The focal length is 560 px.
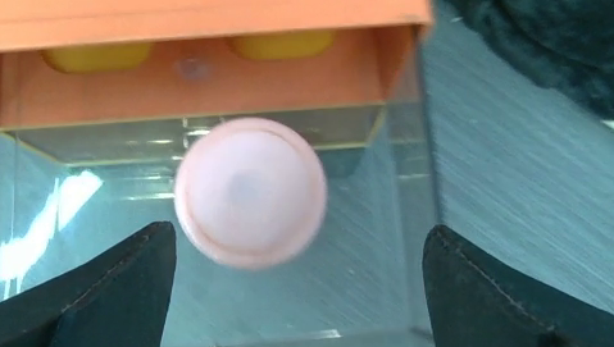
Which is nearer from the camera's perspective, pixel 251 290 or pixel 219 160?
pixel 219 160

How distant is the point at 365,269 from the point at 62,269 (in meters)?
0.195

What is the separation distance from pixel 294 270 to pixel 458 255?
0.810ft

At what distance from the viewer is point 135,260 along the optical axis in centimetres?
11.6

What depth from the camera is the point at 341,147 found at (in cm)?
29.2

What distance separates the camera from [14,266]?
35.5 cm

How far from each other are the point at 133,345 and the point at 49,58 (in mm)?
149

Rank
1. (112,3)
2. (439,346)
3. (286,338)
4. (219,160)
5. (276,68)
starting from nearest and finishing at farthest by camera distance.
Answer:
(439,346), (112,3), (219,160), (276,68), (286,338)

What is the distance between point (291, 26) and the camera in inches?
6.14

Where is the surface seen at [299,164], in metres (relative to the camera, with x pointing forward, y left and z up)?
(0.197, 0.003, 0.003)

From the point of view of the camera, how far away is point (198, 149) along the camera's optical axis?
196mm

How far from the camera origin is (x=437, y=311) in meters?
0.133

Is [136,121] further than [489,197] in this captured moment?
No

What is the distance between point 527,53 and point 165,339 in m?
0.297

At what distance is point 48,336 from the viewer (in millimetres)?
79

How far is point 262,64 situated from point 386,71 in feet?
0.169

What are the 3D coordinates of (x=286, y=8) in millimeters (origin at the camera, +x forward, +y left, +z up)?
(157, 6, 47)

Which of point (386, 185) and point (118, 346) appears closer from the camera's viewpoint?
point (118, 346)

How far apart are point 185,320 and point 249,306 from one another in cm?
4.1

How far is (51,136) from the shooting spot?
23.4cm

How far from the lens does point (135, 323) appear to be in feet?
0.383

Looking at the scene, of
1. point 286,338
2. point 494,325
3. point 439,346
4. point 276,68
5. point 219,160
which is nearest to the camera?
point 494,325

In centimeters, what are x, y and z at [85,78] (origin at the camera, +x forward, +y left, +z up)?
(22.4, 9.0, 3.9)
